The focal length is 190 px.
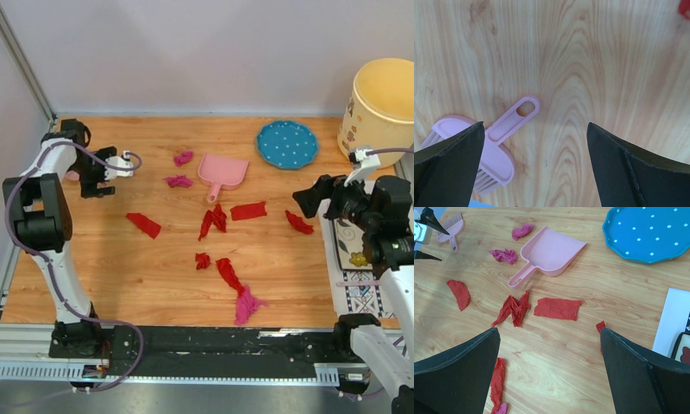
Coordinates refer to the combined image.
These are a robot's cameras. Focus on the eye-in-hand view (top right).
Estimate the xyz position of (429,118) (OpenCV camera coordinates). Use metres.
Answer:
(-0.157, 0.020, 0.226)

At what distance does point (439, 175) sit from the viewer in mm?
76

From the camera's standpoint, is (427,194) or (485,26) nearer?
(427,194)

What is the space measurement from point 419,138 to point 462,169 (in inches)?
8.04

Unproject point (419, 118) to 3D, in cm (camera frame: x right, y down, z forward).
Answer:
(-17.2, 2.0, 22.9)

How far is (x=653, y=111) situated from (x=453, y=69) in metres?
0.193

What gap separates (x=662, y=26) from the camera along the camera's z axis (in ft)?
0.441

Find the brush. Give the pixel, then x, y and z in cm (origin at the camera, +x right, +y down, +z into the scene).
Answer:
[515,118], at (-3.9, 1.6, 19.5)

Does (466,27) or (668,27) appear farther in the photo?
(466,27)

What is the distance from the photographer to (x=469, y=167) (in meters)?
0.110

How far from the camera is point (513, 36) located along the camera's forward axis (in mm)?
156

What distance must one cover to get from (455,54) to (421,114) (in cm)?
10.8

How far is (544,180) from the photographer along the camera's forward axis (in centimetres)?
23.8

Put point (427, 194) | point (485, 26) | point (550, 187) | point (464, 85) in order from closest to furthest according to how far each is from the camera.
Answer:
point (427, 194), point (485, 26), point (464, 85), point (550, 187)

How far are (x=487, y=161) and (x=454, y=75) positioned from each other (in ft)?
0.379

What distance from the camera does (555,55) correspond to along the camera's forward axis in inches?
6.21

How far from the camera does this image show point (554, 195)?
249 mm

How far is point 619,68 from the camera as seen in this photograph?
154mm
